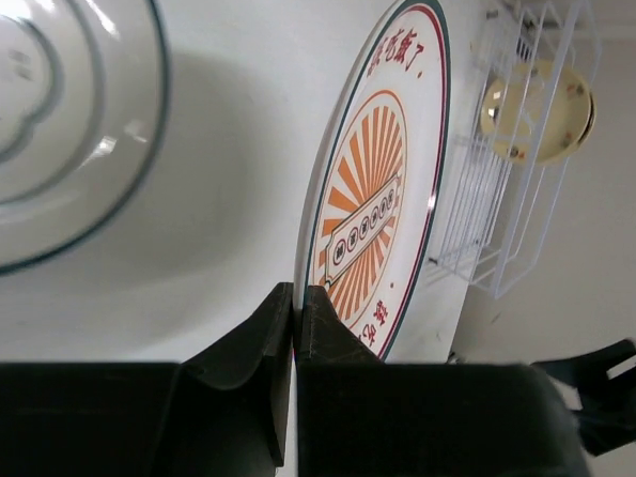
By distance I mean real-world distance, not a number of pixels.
Q1. Between the spot at (404,257) and the spot at (103,127), what's the distance? Tell me briefly.
A1. Close to 18.5 centimeters.

Q2. Tell me the distance between the camera and the spot at (103,127). Tell me briefly.
A2. Roughly 22.0 centimeters.

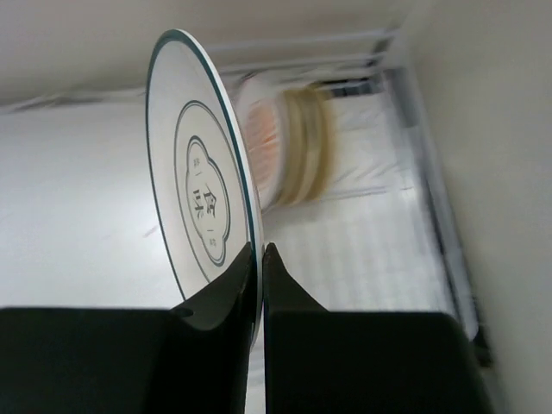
Q3. Between the spot at (420,99) and the spot at (498,265), what's the distance? Tell me briefly.
A3. Close to 28.6 centimeters.

Q4. Tell me the distance between the camera and the spot at (507,312). Tell me briefly.
A4. Roughly 45.0 centimeters.

